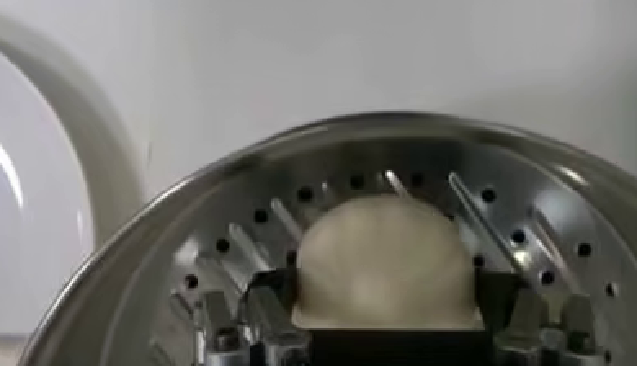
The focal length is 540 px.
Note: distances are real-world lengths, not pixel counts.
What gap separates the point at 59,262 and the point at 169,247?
20.2 centimetres

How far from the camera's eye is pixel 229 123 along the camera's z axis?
1.323ft

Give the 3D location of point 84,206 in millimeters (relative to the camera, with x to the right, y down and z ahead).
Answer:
(-161, 16, 388)

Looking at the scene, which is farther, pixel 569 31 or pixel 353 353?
pixel 569 31

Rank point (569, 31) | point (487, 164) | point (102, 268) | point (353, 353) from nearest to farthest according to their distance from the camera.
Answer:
1. point (353, 353)
2. point (102, 268)
3. point (487, 164)
4. point (569, 31)

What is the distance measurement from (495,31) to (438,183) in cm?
19.4

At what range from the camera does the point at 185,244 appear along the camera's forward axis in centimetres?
25.0

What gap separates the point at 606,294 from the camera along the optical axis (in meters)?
0.25

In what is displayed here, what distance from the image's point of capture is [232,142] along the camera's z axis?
406 millimetres

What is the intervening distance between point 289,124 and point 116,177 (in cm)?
13.3

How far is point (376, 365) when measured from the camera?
151 millimetres

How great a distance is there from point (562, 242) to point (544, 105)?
0.18 m

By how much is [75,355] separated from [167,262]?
1.97 inches

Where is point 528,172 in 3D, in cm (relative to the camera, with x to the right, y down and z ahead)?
(9.6, -0.5, 24.0)

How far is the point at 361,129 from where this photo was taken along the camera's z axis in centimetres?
19.1

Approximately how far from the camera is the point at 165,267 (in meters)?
0.25

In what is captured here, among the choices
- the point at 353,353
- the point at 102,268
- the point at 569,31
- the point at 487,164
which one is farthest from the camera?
the point at 569,31

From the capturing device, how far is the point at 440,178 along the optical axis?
248mm

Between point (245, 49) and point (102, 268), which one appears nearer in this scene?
point (102, 268)

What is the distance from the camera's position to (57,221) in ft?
1.31

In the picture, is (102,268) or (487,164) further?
(487,164)

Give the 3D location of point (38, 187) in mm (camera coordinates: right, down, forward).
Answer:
(-199, 2, 402)

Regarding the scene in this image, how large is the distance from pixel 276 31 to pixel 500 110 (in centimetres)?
17.6
